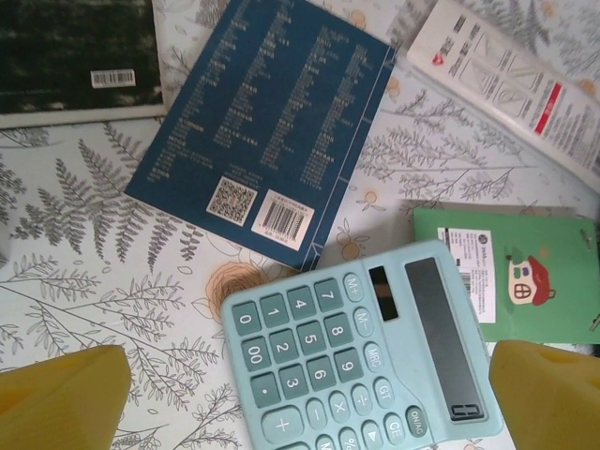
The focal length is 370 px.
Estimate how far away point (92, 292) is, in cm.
21.8
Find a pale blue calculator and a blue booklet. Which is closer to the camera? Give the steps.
Pale blue calculator: pixel (361, 352), depth ~ 21.8 cm
Blue booklet: pixel (262, 122), depth ~ 24.5 cm
Compare the depths: 21.8 < 24.5
Answer: pale blue calculator
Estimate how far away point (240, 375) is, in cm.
21.0
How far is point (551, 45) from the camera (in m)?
0.319
